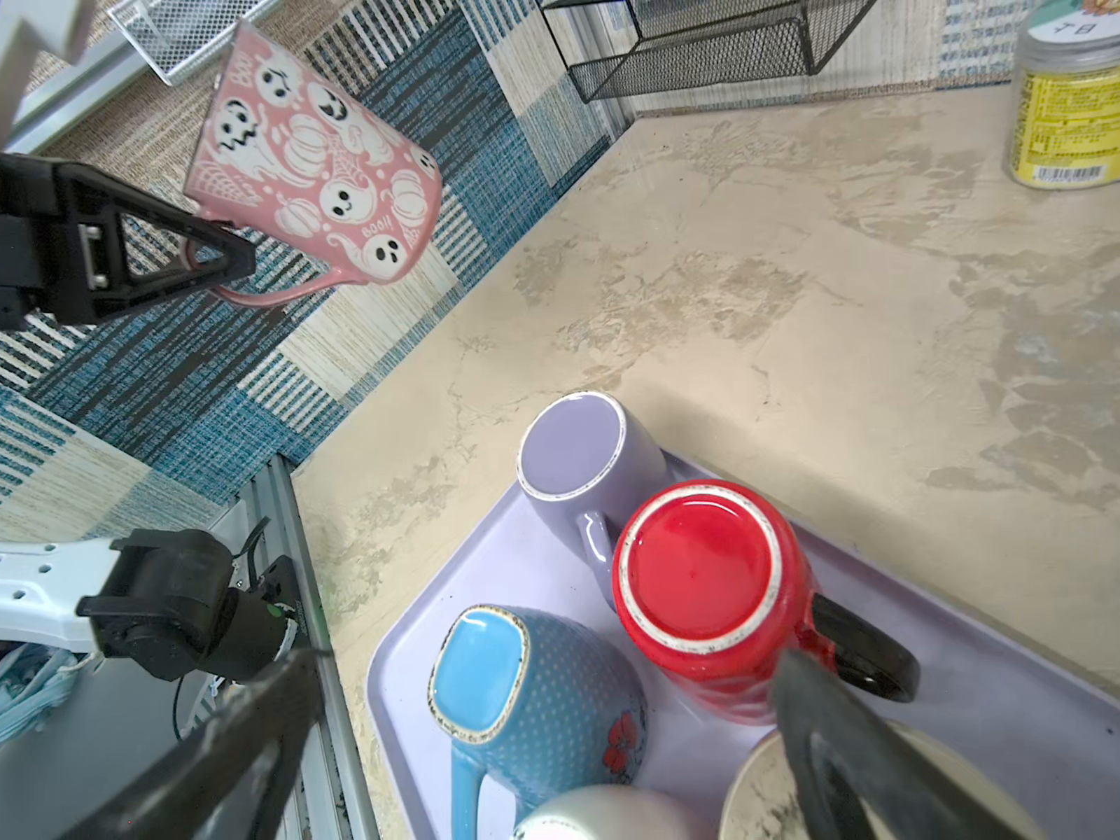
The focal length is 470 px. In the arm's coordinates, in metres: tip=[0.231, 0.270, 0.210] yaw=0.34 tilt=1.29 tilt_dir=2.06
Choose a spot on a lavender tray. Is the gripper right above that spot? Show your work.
Lavender tray: pixel (1106, 777)
Where the gripper would land: (745, 813)
Error right in the image ≈ 0.130 m
Error up in the image ≈ 0.001 m
Image right, in the arm's axes = (cos(yaw), sin(yaw)) = (cos(0.34), sin(0.34)) = (0.943, 0.333)
Image up, in the arm's axes = (-sin(yaw), cos(yaw)) = (-0.333, 0.943)
Move = error right × image right + error up × image up = 0.130 × (0.943, 0.333) + 0.001 × (-0.333, 0.943) = (0.122, 0.044) m
New position = tip + move = (0.231, 0.270) + (0.122, 0.044) = (0.353, 0.314) m
Length of the move = √(0.122² + 0.044²) = 0.130 m
Lined up (within 0.02 m)? 0.130 ≥ 0.02, so no
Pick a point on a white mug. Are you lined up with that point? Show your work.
White mug: pixel (602, 812)
Where the gripper would land: (745, 813)
Error right in the image ≈ -0.034 m
Error up in the image ≈ -0.006 m
Image right, in the arm's axes = (cos(yaw), sin(yaw)) = (cos(0.34), sin(0.34)) = (0.943, 0.333)
Image up, in the arm's axes = (-sin(yaw), cos(yaw)) = (-0.333, 0.943)
Move = error right × image right + error up × image up = -0.034 × (0.943, 0.333) + (-0.006) × (-0.333, 0.943) = (-0.030, -0.017) m
New position = tip + move = (0.231, 0.270) + (-0.030, -0.017) = (0.201, 0.253) m
Length of the move = √((-0.030)² + (-0.017)²) = 0.034 m
Lined up (within 0.02 m)? 0.034 ≥ 0.02, so no
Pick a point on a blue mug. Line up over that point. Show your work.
Blue mug: pixel (536, 701)
Where the gripper would land: (745, 813)
Error right in the image ≈ -0.058 m
Error up in the image ≈ 0.029 m
Image right, in the arm's axes = (cos(yaw), sin(yaw)) = (cos(0.34), sin(0.34)) = (0.943, 0.333)
Image up, in the arm's axes = (-sin(yaw), cos(yaw)) = (-0.333, 0.943)
Move = error right × image right + error up × image up = -0.058 × (0.943, 0.333) + 0.029 × (-0.333, 0.943) = (-0.064, 0.008) m
New position = tip + move = (0.231, 0.270) + (-0.064, 0.008) = (0.167, 0.278) m
Length of the move = √((-0.064)² + 0.008²) = 0.064 m
Lined up already (within 0.02 m)? 0.064 ≥ 0.02, so no
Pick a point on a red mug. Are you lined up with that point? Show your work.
Red mug: pixel (718, 599)
Where the gripper would land: (745, 813)
Error right in the image ≈ 0.023 m (measured in the arm's xy plane; from this camera angle, the point appears left of the landing spot)
Error up in the image ≈ 0.053 m
Image right, in the arm's axes = (cos(yaw), sin(yaw)) = (cos(0.34), sin(0.34)) = (0.943, 0.333)
Image up, in the arm's axes = (-sin(yaw), cos(yaw)) = (-0.333, 0.943)
Move = error right × image right + error up × image up = 0.023 × (0.943, 0.333) + 0.053 × (-0.333, 0.943) = (0.004, 0.058) m
New position = tip + move = (0.231, 0.270) + (0.004, 0.058) = (0.235, 0.328) m
Length of the move = √(0.004² + 0.058²) = 0.058 m
Lined up (within 0.02 m)? 0.058 ≥ 0.02, so no
